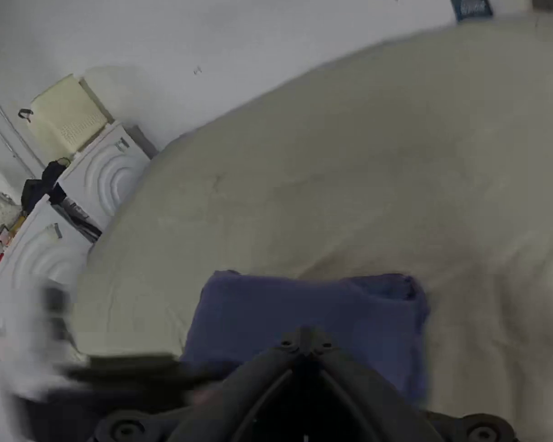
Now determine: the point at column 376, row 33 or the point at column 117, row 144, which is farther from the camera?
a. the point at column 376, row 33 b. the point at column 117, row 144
b
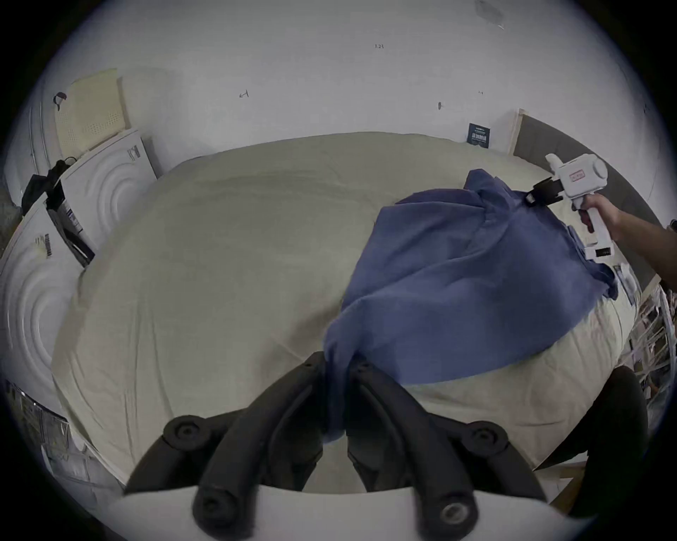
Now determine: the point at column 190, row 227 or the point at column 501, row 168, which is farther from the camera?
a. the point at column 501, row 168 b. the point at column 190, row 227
a
